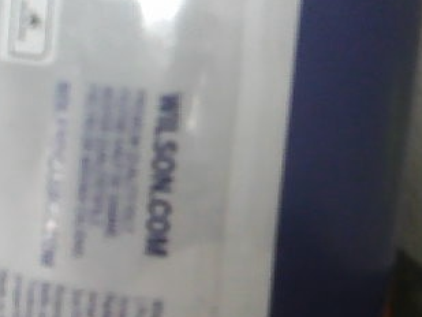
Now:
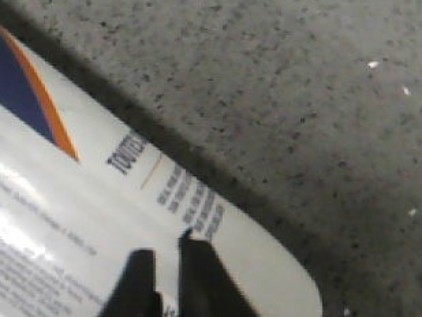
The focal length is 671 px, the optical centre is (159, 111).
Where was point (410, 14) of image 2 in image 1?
out of view
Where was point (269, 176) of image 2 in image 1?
hidden
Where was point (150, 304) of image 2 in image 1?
on the gripper
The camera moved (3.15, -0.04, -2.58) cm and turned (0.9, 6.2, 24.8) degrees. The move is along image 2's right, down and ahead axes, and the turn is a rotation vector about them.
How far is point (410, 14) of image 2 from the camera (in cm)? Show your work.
In image 1: out of view, so can't triangulate
Estimated depth ≈ 24.8 cm
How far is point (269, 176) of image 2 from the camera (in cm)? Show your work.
In image 1: hidden, so can't triangulate
Estimated depth ≈ 23.6 cm
